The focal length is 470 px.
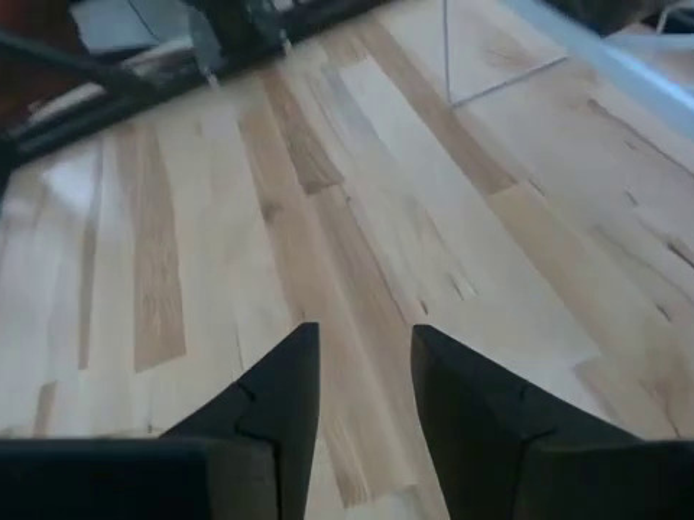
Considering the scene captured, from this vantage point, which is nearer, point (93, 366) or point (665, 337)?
point (665, 337)

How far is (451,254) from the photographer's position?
1.107 feet

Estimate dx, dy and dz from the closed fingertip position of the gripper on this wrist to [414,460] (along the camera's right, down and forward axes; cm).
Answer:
(3.4, 9.5, 15.9)

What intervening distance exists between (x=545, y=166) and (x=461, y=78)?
0.499ft

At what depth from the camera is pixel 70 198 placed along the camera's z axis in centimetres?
53.2

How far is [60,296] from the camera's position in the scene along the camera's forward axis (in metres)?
0.426

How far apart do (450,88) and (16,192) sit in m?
0.536

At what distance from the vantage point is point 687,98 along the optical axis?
18.0 centimetres

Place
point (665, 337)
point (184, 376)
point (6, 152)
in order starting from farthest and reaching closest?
point (6, 152) > point (184, 376) > point (665, 337)

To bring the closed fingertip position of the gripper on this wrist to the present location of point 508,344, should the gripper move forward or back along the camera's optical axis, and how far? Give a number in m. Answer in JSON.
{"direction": "forward", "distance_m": 0.184}

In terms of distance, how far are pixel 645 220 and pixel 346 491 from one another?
0.262 metres

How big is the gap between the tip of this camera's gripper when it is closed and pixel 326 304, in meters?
0.230

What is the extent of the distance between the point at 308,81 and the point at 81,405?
409mm

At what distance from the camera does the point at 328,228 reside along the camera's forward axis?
1.252 ft

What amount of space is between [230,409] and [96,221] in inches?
19.77

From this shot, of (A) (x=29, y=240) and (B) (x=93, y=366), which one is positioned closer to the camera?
(B) (x=93, y=366)

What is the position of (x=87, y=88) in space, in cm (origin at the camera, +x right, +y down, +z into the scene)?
(-37.4, -24.7, 65.1)

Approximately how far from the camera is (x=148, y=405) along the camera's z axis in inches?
12.78

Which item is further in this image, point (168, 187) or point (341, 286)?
point (168, 187)

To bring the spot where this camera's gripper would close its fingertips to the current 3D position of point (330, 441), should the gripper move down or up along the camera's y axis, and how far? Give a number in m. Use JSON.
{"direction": "down", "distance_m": 0.091}

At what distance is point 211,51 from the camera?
617 mm

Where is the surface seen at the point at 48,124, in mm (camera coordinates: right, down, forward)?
(-415, -188, 625)

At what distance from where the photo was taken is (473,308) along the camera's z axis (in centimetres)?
31.1

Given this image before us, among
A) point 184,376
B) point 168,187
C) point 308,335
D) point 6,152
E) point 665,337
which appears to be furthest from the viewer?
point 6,152

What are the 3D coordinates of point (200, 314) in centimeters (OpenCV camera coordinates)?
(-11.6, 4.3, 36.2)

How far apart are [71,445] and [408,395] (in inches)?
10.67

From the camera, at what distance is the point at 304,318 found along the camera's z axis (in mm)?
335
